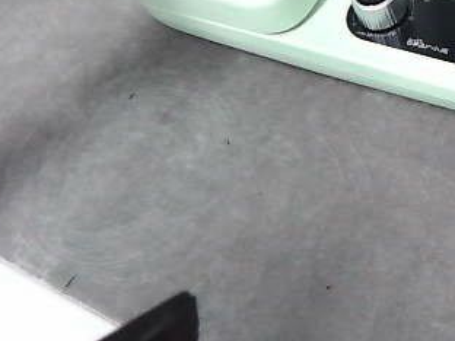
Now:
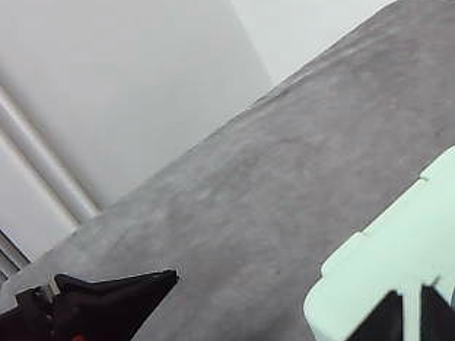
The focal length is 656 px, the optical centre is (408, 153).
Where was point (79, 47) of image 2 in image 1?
out of view
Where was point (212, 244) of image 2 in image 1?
out of view
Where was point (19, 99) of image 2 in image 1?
out of view
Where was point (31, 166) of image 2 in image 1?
out of view
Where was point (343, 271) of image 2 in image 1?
out of view
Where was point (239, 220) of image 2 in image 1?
out of view
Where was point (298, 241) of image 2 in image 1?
out of view
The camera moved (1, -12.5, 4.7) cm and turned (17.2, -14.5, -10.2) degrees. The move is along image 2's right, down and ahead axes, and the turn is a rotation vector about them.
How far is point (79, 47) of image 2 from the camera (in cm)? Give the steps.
In image 1: out of view, so can't triangulate
Estimated depth ≈ 145.1 cm
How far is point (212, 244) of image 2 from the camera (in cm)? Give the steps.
In image 1: out of view, so can't triangulate
Estimated depth ≈ 75.3 cm
